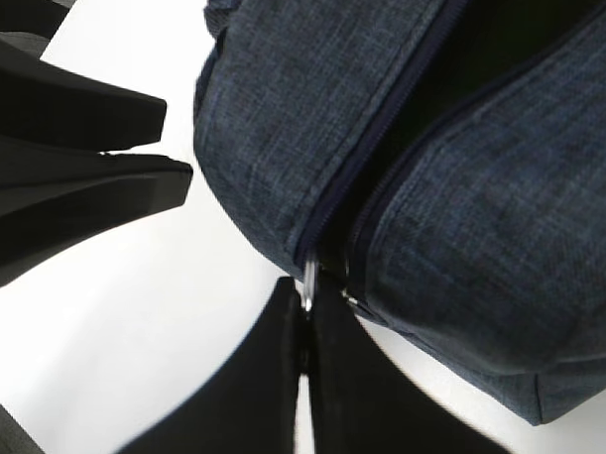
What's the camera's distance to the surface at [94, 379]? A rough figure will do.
Looking through the camera, the surface at [94, 379] is about 0.40 m away.
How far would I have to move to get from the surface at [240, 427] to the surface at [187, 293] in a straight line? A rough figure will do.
A string stretched from the surface at [240, 427] to the surface at [187, 293] would measure 0.33 m.
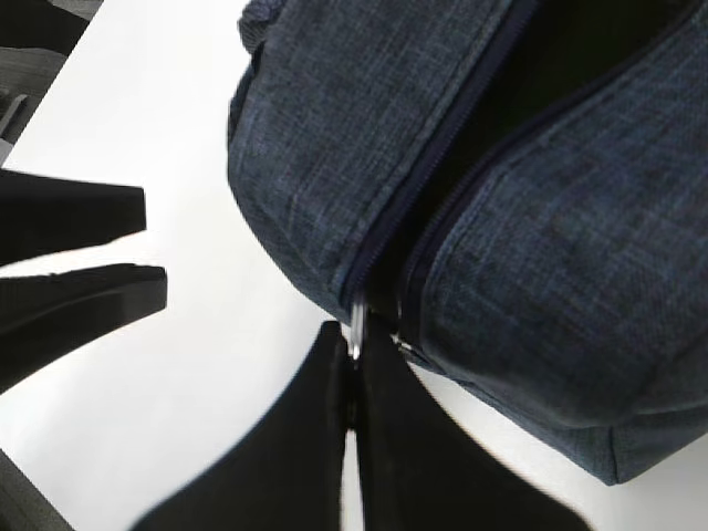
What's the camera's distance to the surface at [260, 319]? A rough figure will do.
Looking through the camera, the surface at [260, 319] is about 0.37 m away.
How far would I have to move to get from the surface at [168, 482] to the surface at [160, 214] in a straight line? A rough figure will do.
A string stretched from the surface at [168, 482] to the surface at [160, 214] would measure 0.21 m.
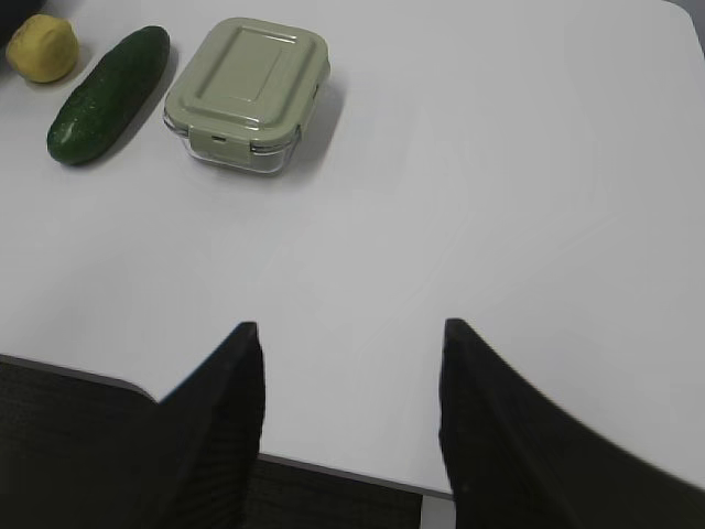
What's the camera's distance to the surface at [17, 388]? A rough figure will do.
Looking through the camera, the surface at [17, 388] is about 1.08 m away.
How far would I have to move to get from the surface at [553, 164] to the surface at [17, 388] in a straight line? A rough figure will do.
A string stretched from the surface at [553, 164] to the surface at [17, 388] would measure 1.10 m.
